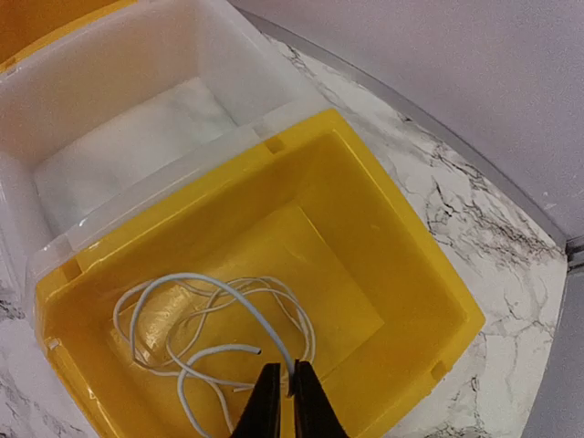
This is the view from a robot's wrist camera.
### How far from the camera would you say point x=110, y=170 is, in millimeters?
183 mm

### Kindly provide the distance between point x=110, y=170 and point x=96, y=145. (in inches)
0.9 in

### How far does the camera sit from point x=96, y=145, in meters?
0.185 m

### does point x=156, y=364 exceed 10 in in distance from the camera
No

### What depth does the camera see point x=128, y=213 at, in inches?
4.0 in

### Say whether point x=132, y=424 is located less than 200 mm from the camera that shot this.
Yes

